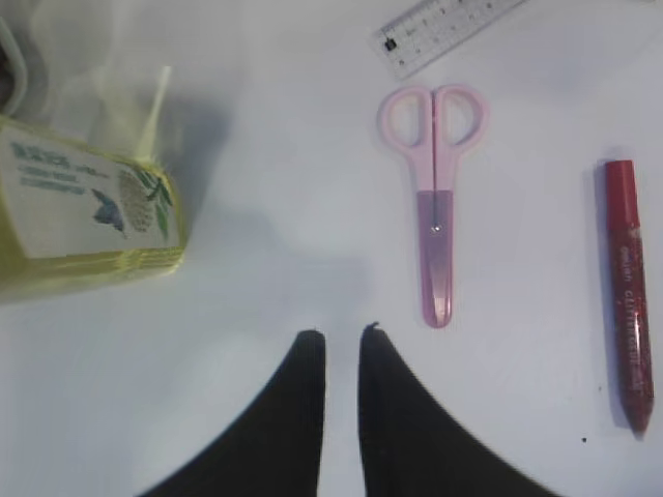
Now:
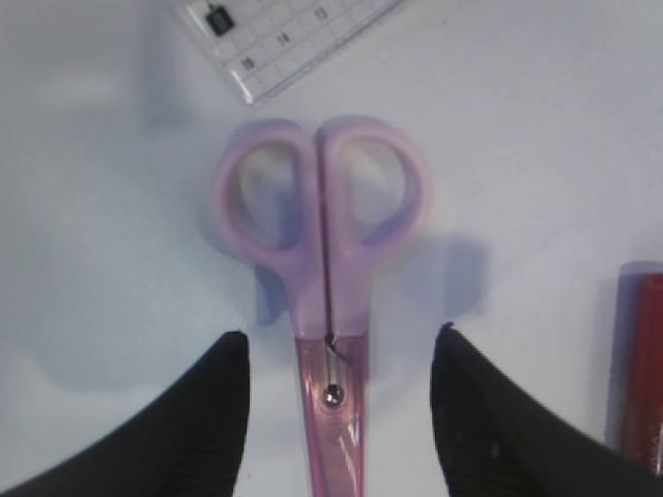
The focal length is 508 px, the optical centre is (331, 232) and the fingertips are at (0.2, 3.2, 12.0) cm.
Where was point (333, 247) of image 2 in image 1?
[438, 145]
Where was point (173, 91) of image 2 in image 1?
[365, 75]
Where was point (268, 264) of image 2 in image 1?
[405, 153]
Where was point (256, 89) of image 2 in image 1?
[404, 73]
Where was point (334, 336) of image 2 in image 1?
[436, 190]
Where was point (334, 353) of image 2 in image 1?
[436, 201]
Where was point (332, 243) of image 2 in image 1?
[437, 142]
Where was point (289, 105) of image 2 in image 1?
[419, 80]
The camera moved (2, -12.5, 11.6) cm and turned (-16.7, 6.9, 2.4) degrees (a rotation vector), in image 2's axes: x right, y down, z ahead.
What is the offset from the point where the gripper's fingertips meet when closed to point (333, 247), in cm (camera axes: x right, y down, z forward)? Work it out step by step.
Match in image 1: (438, 145)
Lens distortion: small
Corrected for the turn = (438, 145) rotated by (16.7, -6.9, -2.4) degrees = (375, -21)
Disparity in y = -21 - 247 = -268 px
Pixels from centre = -21 - 232 = -253 px
Depth = (focal length * move down - pixels from centre * move ahead) / disparity = (508 * (-12.5) - (-253) * 11.6) / (-268) = (-6350 - (-2934.8)) / (-268) = -3415.2 / (-268) = 12.7 cm
Right of the camera = (x - centre x) * depth / focal length = (333 - 331) * 12.7 / 508 = 0.0 cm
Down from the camera = (y - centre y) * depth / focal length = (247 - 232) * 12.7 / 508 = 0.4 cm
Offset = (right, down, depth) - fingertips = (0.0, 0.4, 12.7) - (0.2, 3.2, 12.0) = (-0.2, -2.8, 0.7) cm
Between the fingers? no
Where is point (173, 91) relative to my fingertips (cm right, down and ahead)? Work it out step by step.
Match in image 1: (365, 75)
Lens distortion: small
Corrected for the turn = (365, 75) rotated by (16.7, -6.9, -2.4) degrees = (293, -109)
Disparity in y = -109 - 91 = -200 px
Pixels from centre = -109 - 232 = -341 px
Depth = (focal length * move down - pixels from centre * move ahead) / disparity = (508 * (-12.5) - (-341) * 11.6) / (-200) = (-6350 - (-3955.6)) / (-200) = -2394.4 / (-200) = 12.0 cm
Right of the camera = (x - centre x) * depth / focal length = (173 - 331) * 12.0 / 508 = -3.7 cm
Down from the camera = (y - centre y) * depth / focal length = (91 - 232) * 12.0 / 508 = -3.3 cm
Offset = (right, down, depth) - fingertips = (-3.7, -3.3, 12.0) - (0.2, 3.2, 12.0) = (-3.9, -6.5, 0.0) cm
Between the fingers? no
